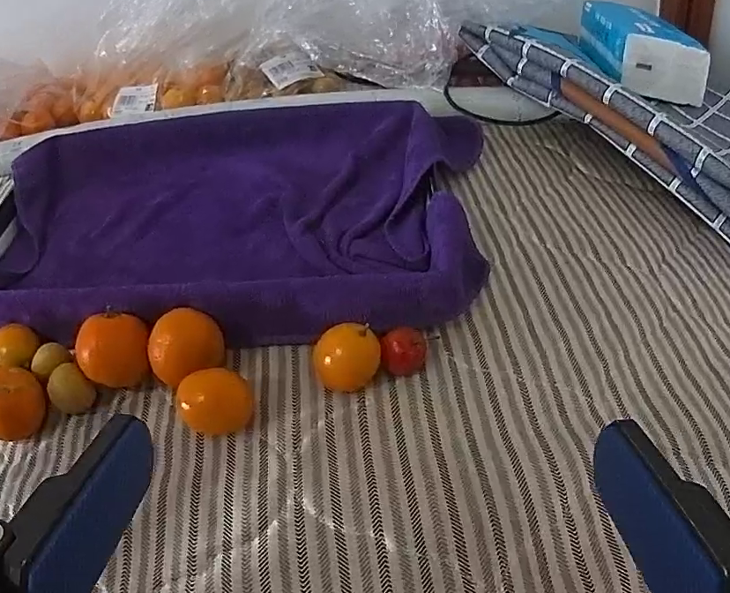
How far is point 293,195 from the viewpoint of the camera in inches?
14.30

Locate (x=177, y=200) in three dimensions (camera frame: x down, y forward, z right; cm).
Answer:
(-7.0, 38.2, -13.9)

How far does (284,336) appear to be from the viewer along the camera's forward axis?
0.28 meters

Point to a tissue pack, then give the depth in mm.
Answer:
(644, 52), 388 mm

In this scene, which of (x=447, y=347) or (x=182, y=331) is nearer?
(x=182, y=331)

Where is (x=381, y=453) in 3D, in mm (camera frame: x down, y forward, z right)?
(71, 240, 7)

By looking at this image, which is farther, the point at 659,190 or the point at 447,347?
the point at 659,190

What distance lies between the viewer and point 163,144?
0.42m

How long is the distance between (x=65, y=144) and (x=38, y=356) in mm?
240

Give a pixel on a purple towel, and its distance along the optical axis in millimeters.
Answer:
(230, 215), 364 millimeters

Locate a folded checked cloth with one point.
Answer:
[697, 136]

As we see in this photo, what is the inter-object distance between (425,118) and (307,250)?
0.14m

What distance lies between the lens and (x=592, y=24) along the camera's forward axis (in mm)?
469

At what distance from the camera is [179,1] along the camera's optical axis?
48.0 centimetres

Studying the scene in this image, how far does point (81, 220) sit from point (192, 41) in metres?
0.24

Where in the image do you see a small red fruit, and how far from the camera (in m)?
[404, 349], 0.261 m

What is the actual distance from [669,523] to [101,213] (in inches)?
16.12

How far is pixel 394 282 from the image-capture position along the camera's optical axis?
0.27m

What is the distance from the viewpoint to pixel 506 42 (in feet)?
1.35

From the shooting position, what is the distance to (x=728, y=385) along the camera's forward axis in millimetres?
245

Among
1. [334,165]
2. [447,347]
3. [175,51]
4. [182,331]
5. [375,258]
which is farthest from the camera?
[175,51]
